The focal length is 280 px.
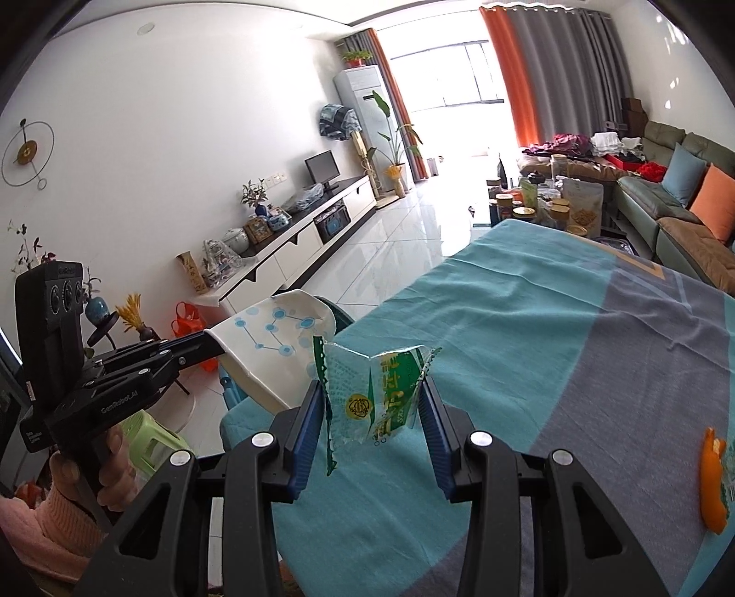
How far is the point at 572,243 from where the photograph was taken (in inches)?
10.95

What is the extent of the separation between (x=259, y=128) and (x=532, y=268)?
2.489 metres

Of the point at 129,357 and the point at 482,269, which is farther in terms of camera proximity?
the point at 482,269

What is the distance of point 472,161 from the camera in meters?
3.364

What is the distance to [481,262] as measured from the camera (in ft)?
0.973

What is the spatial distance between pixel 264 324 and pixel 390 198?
3.186 metres

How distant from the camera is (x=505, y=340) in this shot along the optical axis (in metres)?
0.208

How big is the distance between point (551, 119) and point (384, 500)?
3.800 m

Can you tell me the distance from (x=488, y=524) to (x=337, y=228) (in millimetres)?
2427

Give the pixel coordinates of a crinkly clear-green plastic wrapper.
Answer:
(372, 391)

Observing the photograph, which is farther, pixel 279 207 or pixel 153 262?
pixel 279 207

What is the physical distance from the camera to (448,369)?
0.670ft

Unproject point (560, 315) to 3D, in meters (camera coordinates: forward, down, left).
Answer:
(0.202, -0.002, -0.163)

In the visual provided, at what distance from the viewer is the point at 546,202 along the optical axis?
84.1cm

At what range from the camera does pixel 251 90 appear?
5.490ft

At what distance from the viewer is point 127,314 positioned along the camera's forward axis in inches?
42.17

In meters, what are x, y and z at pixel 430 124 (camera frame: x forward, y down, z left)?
(3.233, -2.727, -0.848)

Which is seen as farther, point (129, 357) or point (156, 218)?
point (156, 218)
